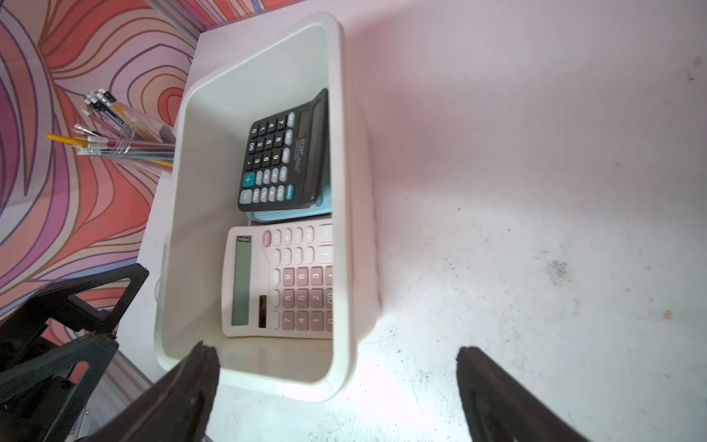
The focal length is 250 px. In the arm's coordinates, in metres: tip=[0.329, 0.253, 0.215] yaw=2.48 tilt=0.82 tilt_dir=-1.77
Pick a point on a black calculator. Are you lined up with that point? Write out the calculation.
Black calculator: at (283, 164)
Where the gripper would land, going straight down: (423, 314)
Gap right in the image: about -0.136 m
Gap up in the image: about 0.159 m
Image right, in the arm's axes = (cos(yaw), sin(yaw)) = (cos(2.48), sin(2.48)) = (-0.789, 0.614)
Image up, in the arm's axes = (-sin(yaw), cos(yaw)) = (-0.614, -0.789)
Move = gap right * image right + gap up * image up = -0.136 * (-0.789, 0.614) + 0.159 * (-0.614, -0.789) = (0.010, -0.209) m
New position = tip + move = (0.329, 0.253) + (0.010, -0.209) = (0.339, 0.044) m
Distance to move = sqrt(0.010^2 + (-0.209)^2) = 0.209 m
Lined up (within 0.02 m)? 0.209 >= 0.02, so no
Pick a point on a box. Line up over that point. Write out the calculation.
Box: at (210, 111)
Where the gripper would land, going straight down: (423, 314)
Gap right in the image: about -0.231 m
Gap up in the image: about 0.233 m
Image right, in the arm's axes = (cos(yaw), sin(yaw)) = (cos(2.48), sin(2.48)) = (-0.789, 0.614)
Image up, in the arm's axes = (-sin(yaw), cos(yaw)) = (-0.614, -0.789)
Move = gap right * image right + gap up * image up = -0.231 * (-0.789, 0.614) + 0.233 * (-0.614, -0.789) = (0.039, -0.326) m
New position = tip + move = (0.329, 0.253) + (0.039, -0.326) = (0.368, -0.073) m
Distance to move = sqrt(0.039^2 + (-0.326)^2) = 0.328 m
Lined up before moving (within 0.02 m)? 0.328 >= 0.02, so no
